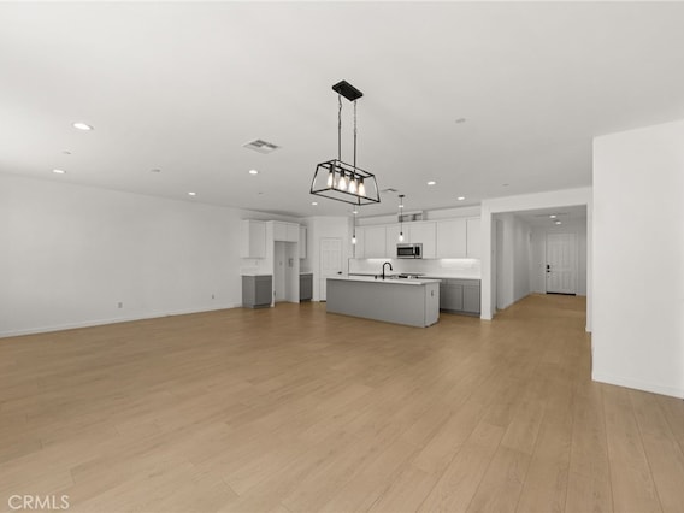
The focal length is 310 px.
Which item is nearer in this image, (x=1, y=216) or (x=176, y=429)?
(x=176, y=429)

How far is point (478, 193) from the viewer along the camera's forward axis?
6.80 metres

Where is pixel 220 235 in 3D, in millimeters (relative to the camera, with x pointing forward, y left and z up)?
(8510, 3449, 592)

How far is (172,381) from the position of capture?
3460 mm

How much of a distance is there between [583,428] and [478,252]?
573cm

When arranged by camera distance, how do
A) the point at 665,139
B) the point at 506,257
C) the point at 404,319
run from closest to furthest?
the point at 665,139, the point at 404,319, the point at 506,257

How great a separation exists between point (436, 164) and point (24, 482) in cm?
534

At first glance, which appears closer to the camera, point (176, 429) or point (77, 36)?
point (77, 36)

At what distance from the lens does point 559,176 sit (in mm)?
5490

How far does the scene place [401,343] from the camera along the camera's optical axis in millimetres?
5186

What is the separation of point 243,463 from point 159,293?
21.0ft

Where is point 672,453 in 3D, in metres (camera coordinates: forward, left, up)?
(2.39, -2.41, -1.44)

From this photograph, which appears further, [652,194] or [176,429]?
[652,194]

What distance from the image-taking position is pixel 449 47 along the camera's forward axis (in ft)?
6.94

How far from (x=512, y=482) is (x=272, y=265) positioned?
26.2 feet

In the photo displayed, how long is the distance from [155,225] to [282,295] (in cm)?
448

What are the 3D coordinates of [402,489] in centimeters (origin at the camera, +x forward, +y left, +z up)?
(190, -36, -142)

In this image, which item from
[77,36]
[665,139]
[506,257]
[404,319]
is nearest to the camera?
[77,36]

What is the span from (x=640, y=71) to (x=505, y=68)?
1.08 m

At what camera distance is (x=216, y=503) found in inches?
68.2

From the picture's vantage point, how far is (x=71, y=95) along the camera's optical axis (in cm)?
263

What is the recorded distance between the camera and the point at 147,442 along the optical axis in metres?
2.30

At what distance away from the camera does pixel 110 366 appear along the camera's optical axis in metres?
3.89
